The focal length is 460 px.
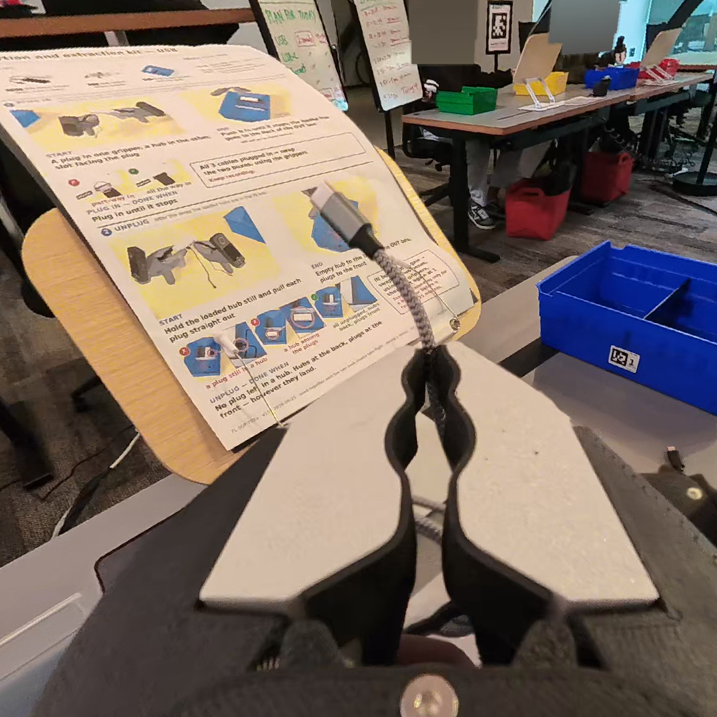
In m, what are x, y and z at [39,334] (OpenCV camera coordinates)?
(-1.561, -0.101, 2.666)

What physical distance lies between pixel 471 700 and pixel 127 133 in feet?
1.580

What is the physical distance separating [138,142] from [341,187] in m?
0.168

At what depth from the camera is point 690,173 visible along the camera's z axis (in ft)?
10.895

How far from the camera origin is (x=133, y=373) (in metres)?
0.350

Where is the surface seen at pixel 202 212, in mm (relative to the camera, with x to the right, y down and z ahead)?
(-117, -115, 406)

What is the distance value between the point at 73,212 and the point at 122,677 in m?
0.383

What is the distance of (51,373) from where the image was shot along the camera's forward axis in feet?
7.608

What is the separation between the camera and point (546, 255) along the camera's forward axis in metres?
2.625

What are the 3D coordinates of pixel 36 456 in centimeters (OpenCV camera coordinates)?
(-108.0, 35.5, 179.6)

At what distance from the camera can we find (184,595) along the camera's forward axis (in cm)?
6.6

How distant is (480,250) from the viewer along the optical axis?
106.80 inches

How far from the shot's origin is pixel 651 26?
391.9 centimetres

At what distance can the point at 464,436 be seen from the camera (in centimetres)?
9.1

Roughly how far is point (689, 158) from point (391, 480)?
198.10 inches

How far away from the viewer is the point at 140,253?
1.236 ft

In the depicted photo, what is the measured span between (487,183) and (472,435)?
3.251 m

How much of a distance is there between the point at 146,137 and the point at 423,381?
41.0cm
